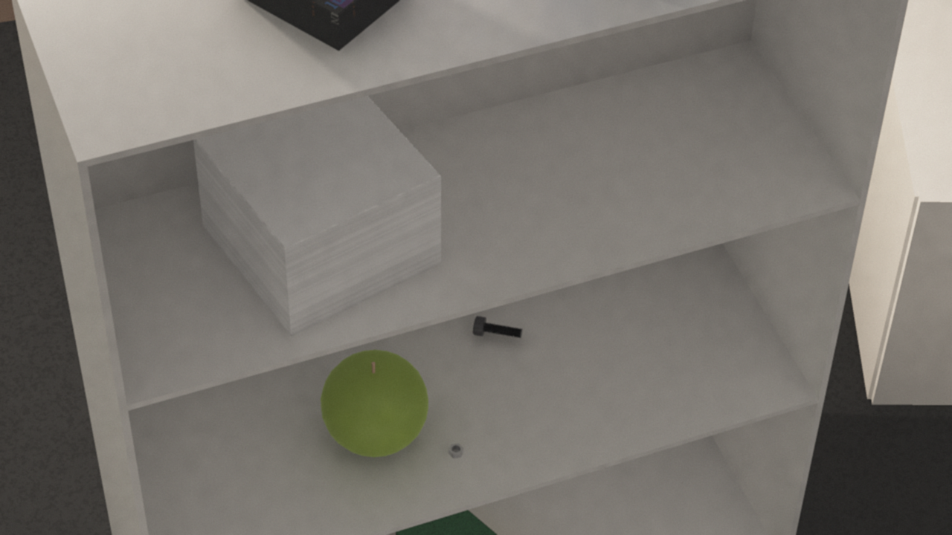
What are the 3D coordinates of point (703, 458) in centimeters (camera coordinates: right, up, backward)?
(19.5, -16.4, -191.2)

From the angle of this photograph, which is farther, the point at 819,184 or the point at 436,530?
the point at 436,530

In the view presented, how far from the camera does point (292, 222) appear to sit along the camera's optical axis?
1378 millimetres

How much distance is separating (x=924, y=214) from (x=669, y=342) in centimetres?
24.1

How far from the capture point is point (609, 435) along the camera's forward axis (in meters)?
1.65

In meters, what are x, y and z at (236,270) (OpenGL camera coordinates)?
(-0.157, -0.002, -1.464)

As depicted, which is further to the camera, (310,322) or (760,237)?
(760,237)

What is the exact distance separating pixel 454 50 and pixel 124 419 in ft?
1.06

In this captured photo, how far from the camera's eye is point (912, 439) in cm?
193.5

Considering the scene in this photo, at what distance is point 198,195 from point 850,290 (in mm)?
761

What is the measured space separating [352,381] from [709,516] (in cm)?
41.9

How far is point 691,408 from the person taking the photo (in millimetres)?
1670

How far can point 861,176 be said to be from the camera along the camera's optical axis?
4.929 feet

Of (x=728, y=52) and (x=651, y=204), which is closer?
(x=651, y=204)

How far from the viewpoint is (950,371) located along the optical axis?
75.83 inches

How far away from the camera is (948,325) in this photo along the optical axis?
1.88m

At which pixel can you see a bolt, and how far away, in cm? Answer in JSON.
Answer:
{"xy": [494, 328], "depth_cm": 170.7}

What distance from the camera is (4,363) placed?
197.7cm
